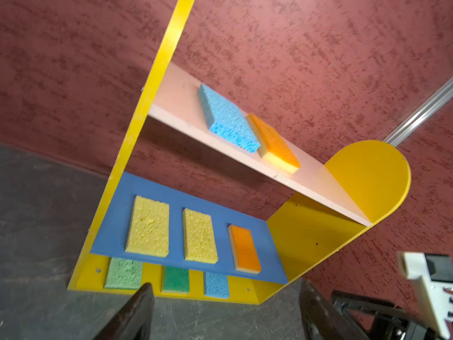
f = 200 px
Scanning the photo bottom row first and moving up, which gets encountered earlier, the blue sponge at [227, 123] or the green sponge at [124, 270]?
the green sponge
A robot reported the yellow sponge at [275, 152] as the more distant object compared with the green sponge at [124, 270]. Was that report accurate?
no
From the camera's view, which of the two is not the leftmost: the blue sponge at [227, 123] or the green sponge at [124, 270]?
the blue sponge
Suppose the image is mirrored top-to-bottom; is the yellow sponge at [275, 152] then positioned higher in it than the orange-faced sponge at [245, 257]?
no
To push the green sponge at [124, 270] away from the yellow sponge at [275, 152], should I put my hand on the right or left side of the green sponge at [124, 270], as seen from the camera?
right
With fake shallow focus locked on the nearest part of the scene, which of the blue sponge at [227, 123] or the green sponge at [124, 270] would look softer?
the green sponge
